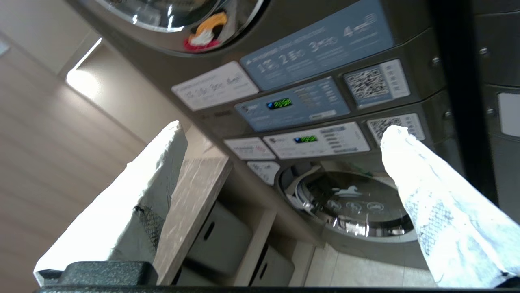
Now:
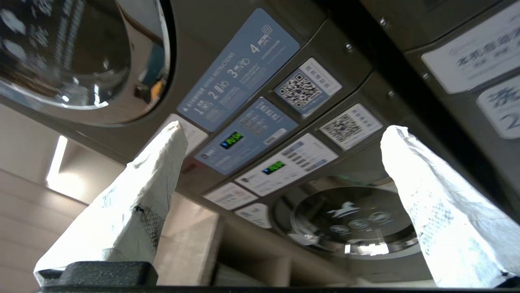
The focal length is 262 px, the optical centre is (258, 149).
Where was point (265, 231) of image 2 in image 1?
[266, 185]
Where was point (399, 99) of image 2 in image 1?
[452, 121]
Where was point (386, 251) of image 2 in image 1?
[367, 233]
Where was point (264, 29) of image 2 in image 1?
[368, 17]
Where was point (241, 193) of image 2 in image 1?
[262, 149]
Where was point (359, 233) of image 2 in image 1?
[349, 212]
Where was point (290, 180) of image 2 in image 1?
[315, 154]
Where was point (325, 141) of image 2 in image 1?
[366, 134]
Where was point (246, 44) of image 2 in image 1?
[342, 25]
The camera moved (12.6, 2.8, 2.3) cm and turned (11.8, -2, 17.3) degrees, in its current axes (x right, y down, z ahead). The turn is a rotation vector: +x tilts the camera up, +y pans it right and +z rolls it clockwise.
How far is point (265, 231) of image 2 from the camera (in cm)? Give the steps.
Same point in image 1: (266, 185)
Lens distortion: small
Without the rotation = (266, 185) rotated by (-11.8, 2, -17.3) degrees = (295, 236)
Shift in x = 295 - 265 = 30 px
Pixels from centre = 295 - 258 = 37 px
Depth = (focal length · move right - pixels from centre · move ahead) / shift = (262 · 12.6 - 37 · 2.3) / 30 = (3301.2 - 85.1) / 30 = 3216.1 / 30 = 107.2 cm
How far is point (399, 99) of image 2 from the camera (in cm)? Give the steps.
Same point in image 1: (452, 121)
Lens distortion: small
Without the rotation = (452, 121) rotated by (-11.8, 2, -17.3) degrees = (452, 116)
Shift in x = 452 - 399 = 53 px
Pixels from centre = 452 - 258 = 194 px
Depth = (focal length · move right - pixels from centre · move ahead) / shift = (262 · 12.6 - 194 · 2.3) / 53 = (3301.2 - 446.2) / 53 = 2855 / 53 = 53.9 cm
